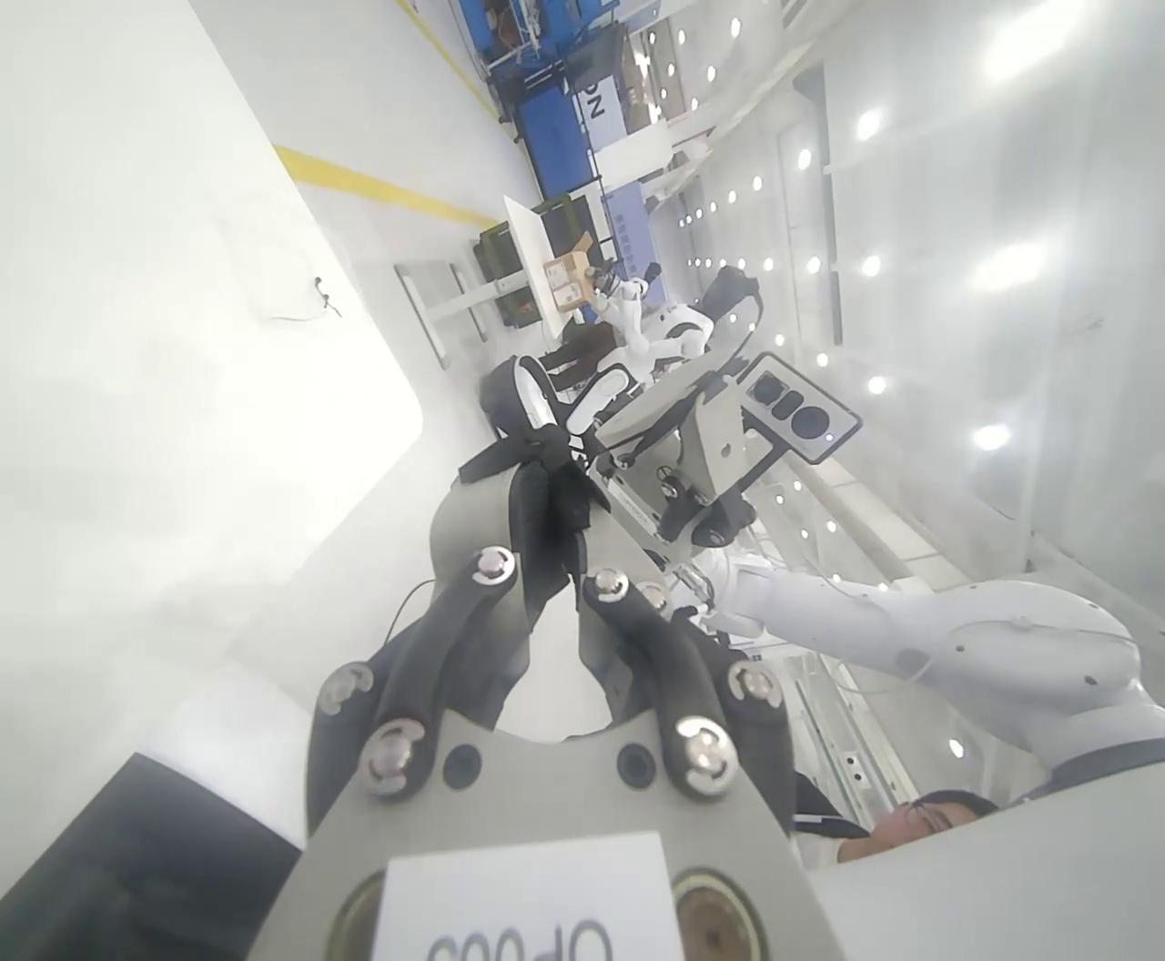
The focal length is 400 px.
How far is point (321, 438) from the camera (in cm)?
37.1
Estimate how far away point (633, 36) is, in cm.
484.1
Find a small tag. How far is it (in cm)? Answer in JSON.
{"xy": [592, 899], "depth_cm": 4.9}
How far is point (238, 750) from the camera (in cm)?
50.8
